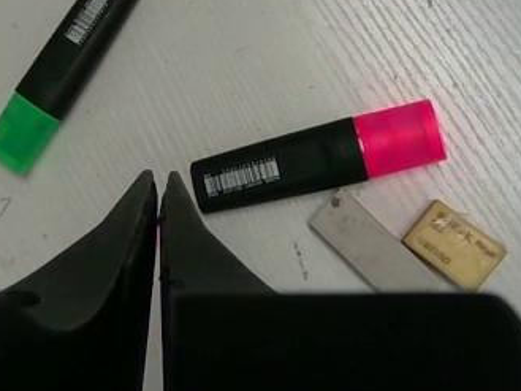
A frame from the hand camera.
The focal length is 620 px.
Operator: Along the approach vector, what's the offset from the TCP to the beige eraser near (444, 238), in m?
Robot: Roughly 0.036 metres.
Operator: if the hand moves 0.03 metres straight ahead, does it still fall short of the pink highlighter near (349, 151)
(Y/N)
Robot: Y.
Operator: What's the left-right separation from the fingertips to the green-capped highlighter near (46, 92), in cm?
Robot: That's 6.0 centimetres to the left.
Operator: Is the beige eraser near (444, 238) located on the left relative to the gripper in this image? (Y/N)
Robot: N.
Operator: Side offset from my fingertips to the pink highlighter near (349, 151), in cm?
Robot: 7.2 centimetres to the right.
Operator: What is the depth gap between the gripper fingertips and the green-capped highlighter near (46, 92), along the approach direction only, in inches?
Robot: Around 4.3 inches forward.
